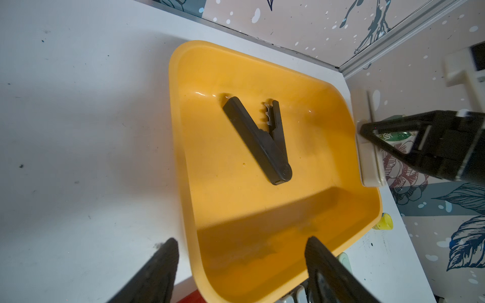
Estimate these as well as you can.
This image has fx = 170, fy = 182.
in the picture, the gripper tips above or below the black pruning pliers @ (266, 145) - below
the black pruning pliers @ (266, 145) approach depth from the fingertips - 16.1 cm
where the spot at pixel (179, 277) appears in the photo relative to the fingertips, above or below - below
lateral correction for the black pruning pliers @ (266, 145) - right
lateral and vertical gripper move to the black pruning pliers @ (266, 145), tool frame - 3.7 cm to the right; 2.1 cm down
